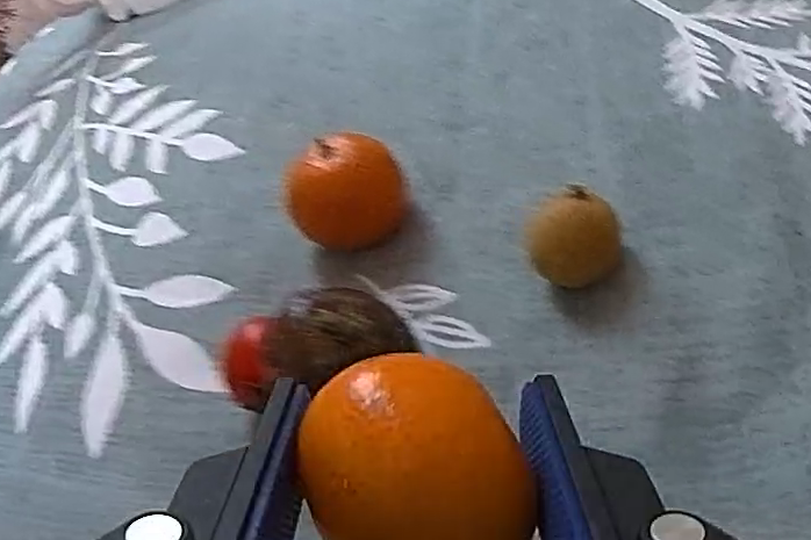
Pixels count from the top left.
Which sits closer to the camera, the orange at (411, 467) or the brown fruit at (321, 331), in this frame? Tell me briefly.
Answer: The orange is closest.
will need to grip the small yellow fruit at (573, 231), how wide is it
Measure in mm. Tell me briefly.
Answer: Probably around 27 millimetres.
